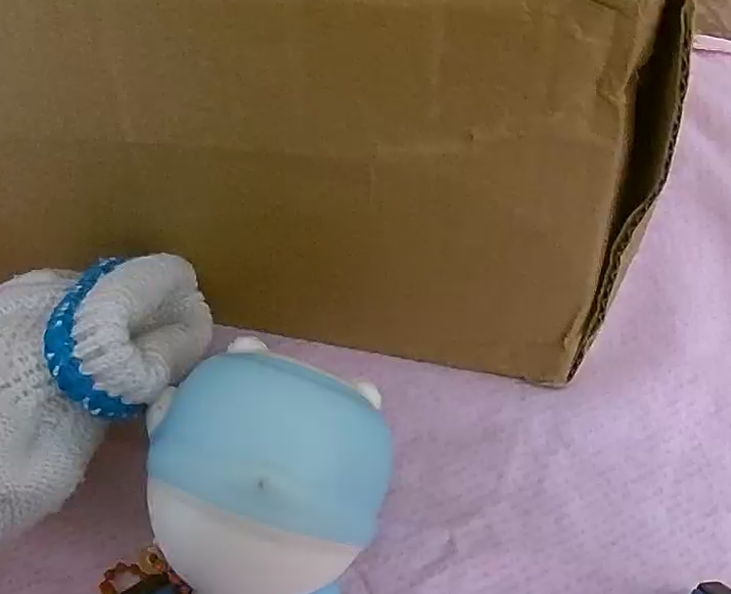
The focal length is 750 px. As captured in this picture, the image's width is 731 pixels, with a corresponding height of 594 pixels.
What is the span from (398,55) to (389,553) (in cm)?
9.7

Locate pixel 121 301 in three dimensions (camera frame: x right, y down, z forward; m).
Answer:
(-0.046, 0.000, 0.137)

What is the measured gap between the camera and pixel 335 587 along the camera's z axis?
134 mm

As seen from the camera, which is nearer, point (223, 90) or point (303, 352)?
point (223, 90)

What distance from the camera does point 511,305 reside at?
0.524 feet

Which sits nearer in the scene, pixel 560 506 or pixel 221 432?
pixel 221 432

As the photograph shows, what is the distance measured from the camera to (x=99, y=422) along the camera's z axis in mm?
144

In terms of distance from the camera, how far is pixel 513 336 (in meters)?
0.17

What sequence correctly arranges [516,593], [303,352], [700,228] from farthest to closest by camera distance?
[700,228], [303,352], [516,593]

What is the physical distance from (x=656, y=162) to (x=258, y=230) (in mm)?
82

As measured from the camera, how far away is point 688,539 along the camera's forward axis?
148 millimetres

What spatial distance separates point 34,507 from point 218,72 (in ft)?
0.28

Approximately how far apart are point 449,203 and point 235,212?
4.6cm

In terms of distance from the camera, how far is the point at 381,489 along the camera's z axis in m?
0.13

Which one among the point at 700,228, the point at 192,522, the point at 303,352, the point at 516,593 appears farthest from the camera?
the point at 700,228

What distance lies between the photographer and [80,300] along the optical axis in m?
0.14

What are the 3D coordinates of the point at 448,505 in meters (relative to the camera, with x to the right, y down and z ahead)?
(0.018, 0.044, 0.158)

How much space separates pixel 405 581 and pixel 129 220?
101mm

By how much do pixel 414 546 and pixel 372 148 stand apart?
0.08 m

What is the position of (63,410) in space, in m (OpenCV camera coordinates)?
(-0.058, 0.020, 0.136)

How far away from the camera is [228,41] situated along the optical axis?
0.12 metres

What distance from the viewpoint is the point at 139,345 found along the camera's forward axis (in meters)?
0.14

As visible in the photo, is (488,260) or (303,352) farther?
(303,352)
